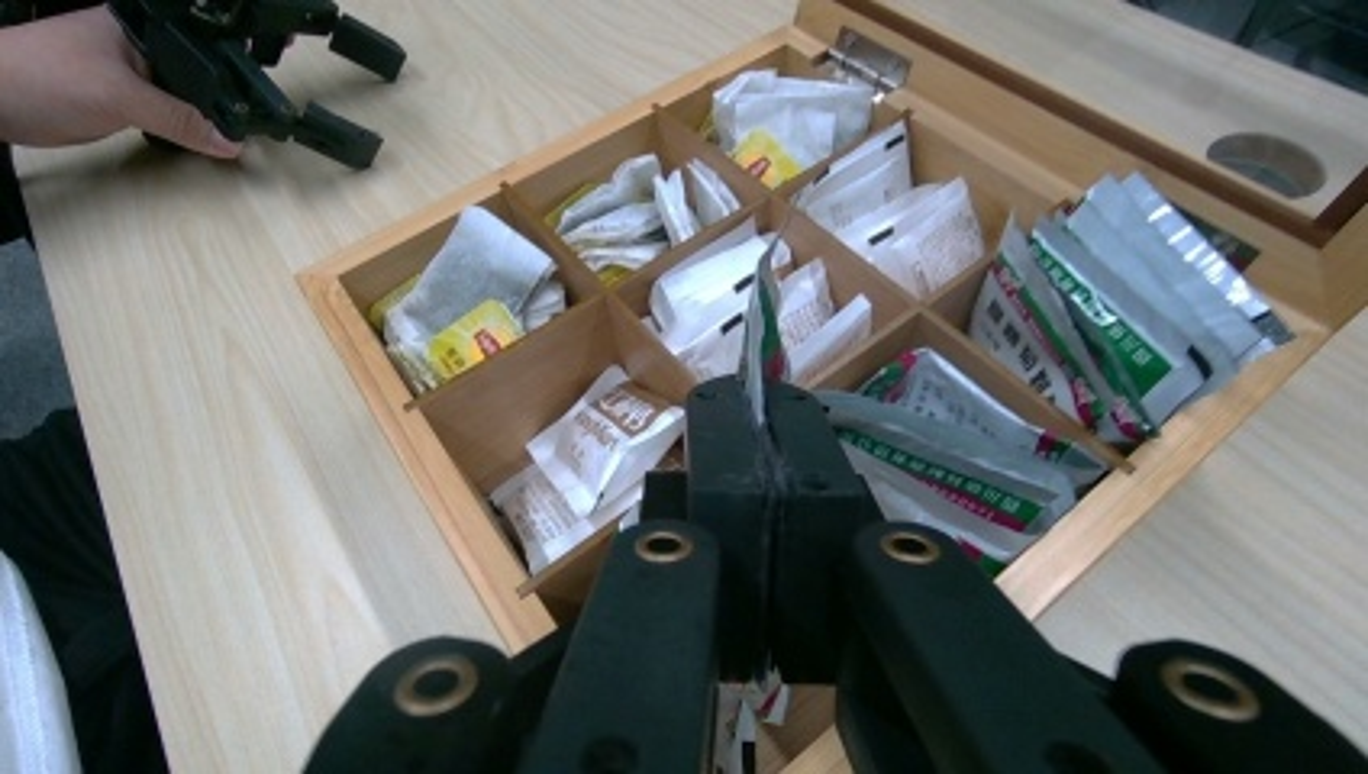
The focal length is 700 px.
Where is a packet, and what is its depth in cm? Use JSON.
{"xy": [611, 440], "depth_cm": 21.6}
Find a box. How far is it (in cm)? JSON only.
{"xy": [1005, 137], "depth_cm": 25.0}
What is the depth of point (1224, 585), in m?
0.230
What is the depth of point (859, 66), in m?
0.286
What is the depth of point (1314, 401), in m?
0.266
